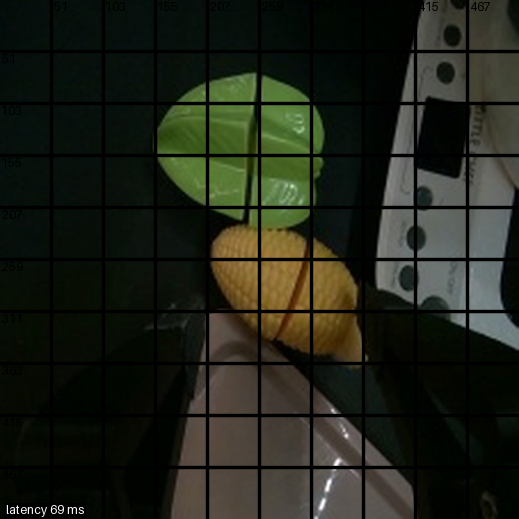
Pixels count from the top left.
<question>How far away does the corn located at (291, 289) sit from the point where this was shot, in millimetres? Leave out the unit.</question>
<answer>150</answer>
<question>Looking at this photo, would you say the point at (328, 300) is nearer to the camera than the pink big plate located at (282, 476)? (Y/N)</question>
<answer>Y</answer>
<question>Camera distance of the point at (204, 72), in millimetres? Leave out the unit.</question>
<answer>190</answer>
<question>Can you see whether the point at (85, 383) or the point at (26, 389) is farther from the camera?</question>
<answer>point at (26, 389)</answer>
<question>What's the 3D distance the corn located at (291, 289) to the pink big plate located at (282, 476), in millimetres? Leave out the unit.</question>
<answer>75</answer>
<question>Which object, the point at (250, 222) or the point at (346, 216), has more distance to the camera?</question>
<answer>point at (346, 216)</answer>
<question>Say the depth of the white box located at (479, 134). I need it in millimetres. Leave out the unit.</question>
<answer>162</answer>
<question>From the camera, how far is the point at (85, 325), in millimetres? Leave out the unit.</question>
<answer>172</answer>
